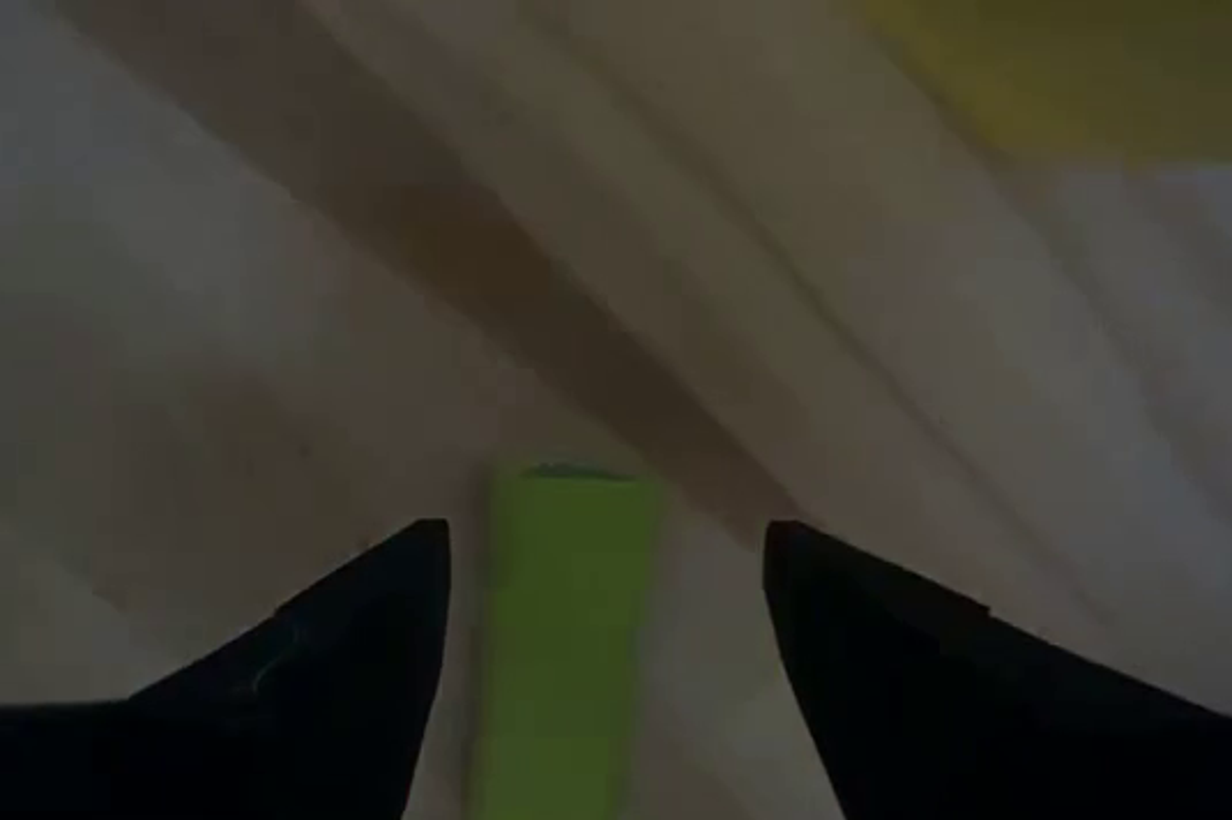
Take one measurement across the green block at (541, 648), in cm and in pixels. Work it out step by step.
True size ≈ 2.9 cm
Edge pixels: (481, 644), (637, 656)
Apparent size = sqrt((637 - 481)^2 + (656 - 644)^2) = 156 px
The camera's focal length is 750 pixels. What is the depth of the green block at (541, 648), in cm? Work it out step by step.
Depth = focal length * true size / apparent size = 750 * 2.9 / 156 = 13.9 cm
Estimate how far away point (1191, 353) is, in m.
0.14
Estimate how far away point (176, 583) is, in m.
0.13
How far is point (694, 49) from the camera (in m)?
0.12
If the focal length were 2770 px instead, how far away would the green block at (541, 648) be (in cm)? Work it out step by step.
Depth = focal length * true size / apparent size = 2770 * 2.9 / 156 = 51.5 cm
